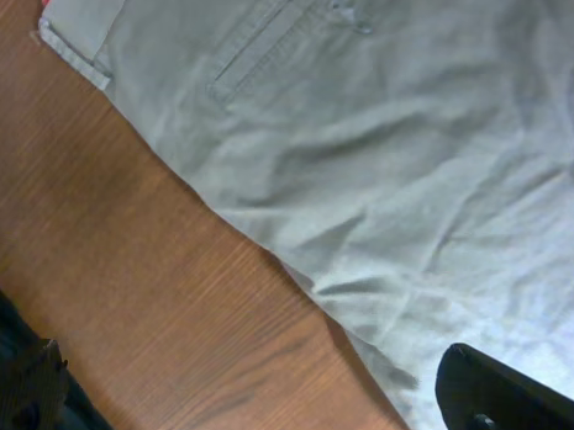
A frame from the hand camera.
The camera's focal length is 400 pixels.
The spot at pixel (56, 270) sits 244 millimeters from the camera.
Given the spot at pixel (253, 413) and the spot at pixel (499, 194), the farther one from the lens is the spot at pixel (253, 413).
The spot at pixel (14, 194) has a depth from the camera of 239 millimeters.
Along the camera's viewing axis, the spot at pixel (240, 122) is 221 millimeters out.
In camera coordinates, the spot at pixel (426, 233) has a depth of 217 millimeters.
